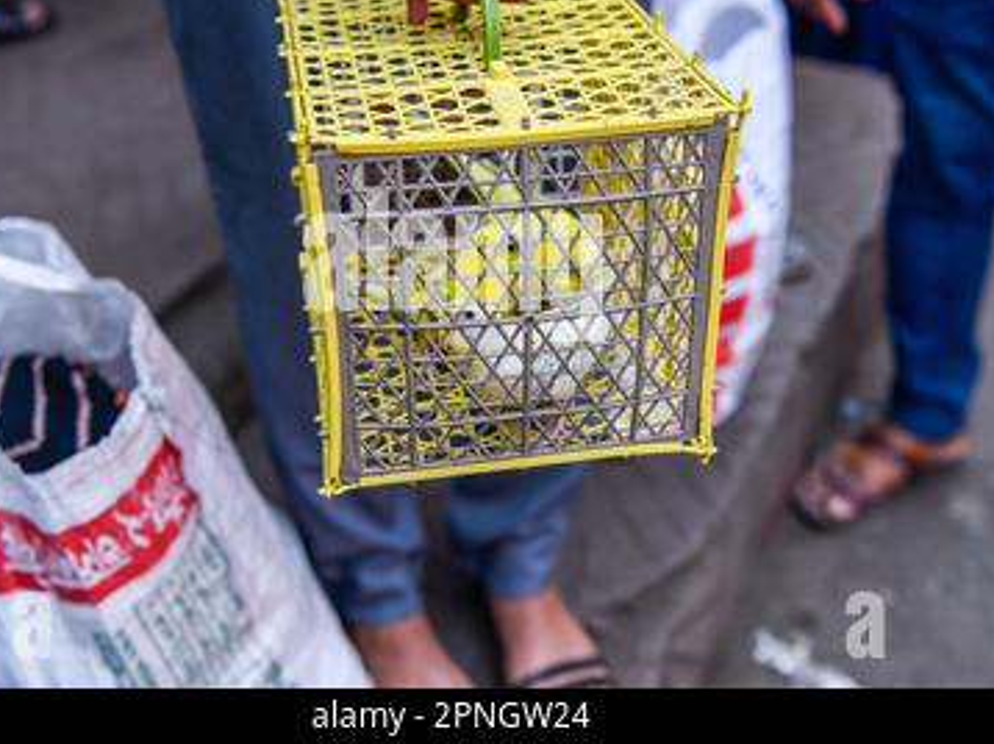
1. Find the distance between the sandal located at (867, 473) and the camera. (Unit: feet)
6.1
